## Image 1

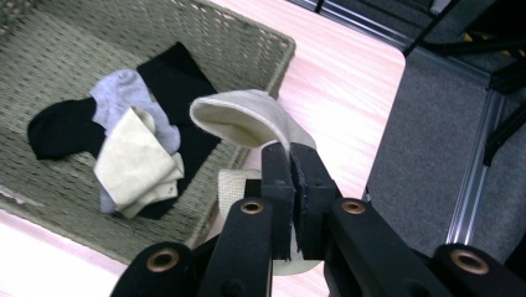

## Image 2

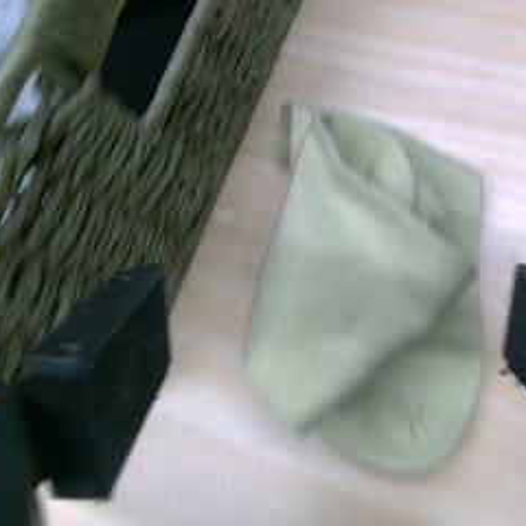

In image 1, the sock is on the left.
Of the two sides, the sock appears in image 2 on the right.
